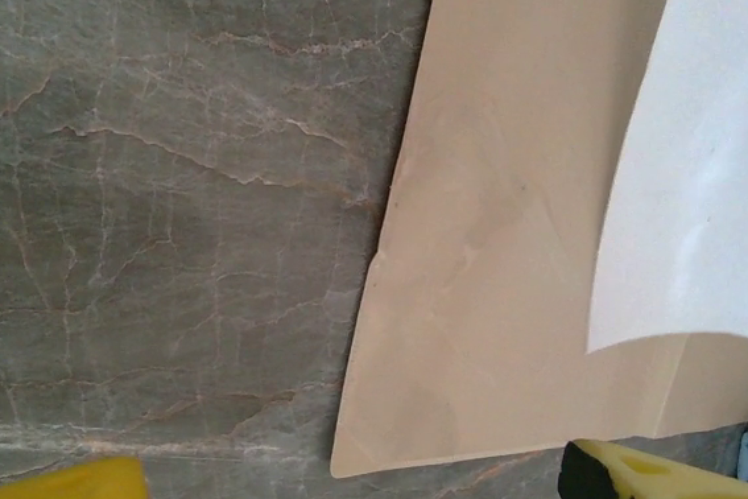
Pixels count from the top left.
Would the white paper seen at column 686, row 242 sit on the left once the photo is rotated through 180 degrees? -> Yes.
Suppose the gripper grabbed at its current spot and missed the tan folder seen at column 470, row 366; from the camera's view, was the miss to the right or left of the tan folder seen at column 470, row 366? -> Left.
